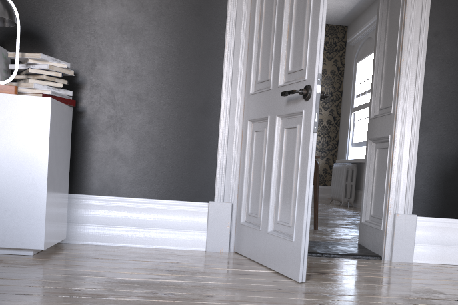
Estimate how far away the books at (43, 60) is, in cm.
356.7
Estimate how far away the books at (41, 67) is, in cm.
359.1
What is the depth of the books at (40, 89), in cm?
358.5
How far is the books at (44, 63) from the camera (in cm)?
360.9
